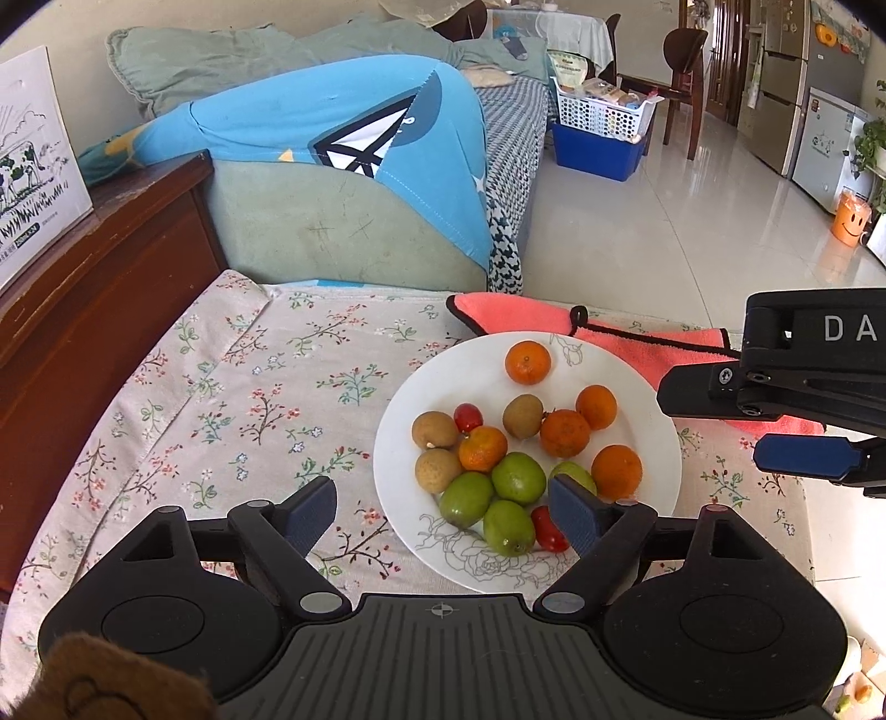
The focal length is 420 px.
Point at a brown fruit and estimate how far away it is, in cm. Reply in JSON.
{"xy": [521, 418], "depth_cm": 26.4}
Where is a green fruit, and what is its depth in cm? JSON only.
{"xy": [509, 531], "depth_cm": 20.8}
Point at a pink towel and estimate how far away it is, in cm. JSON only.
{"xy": [487, 313], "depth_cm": 34.3}
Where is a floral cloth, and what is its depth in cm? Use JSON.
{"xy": [269, 388], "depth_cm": 33.3}
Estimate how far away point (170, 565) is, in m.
0.062
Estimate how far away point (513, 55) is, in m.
1.307
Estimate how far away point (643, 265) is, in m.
1.017
